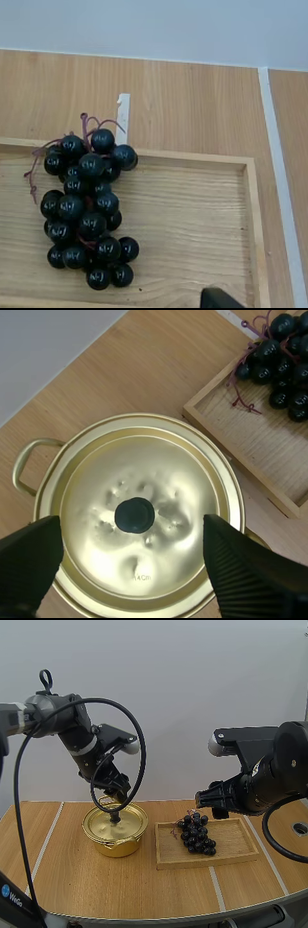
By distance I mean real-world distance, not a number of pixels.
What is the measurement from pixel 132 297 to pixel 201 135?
0.192 meters

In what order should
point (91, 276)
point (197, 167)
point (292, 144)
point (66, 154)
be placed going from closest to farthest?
1. point (91, 276)
2. point (66, 154)
3. point (197, 167)
4. point (292, 144)

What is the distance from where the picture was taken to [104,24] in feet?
1.512

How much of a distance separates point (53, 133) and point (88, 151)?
3.26 inches

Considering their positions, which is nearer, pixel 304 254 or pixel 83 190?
pixel 83 190

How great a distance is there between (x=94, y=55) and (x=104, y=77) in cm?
4.0

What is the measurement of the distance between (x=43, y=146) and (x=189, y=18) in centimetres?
21.0

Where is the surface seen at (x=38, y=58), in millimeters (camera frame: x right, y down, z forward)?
(-137, -111, 484)

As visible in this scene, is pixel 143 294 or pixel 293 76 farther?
pixel 293 76

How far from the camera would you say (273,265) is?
36.0 cm

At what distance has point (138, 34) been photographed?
0.472 m

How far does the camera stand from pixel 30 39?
1.568 feet

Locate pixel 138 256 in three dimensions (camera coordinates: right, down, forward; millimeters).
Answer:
(-14, 89, 345)

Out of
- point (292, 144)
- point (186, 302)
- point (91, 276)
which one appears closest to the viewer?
point (91, 276)

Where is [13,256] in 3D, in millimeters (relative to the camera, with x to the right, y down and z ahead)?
(-119, 87, 334)

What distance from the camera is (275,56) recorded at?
1.623 feet

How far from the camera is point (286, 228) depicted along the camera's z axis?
15.11 inches

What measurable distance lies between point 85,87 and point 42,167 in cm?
12.1

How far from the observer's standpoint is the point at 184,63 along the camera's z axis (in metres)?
0.501

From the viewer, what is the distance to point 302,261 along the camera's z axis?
366mm

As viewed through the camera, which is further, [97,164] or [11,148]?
[11,148]

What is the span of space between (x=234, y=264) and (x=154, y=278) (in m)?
0.072

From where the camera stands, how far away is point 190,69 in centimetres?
49.5
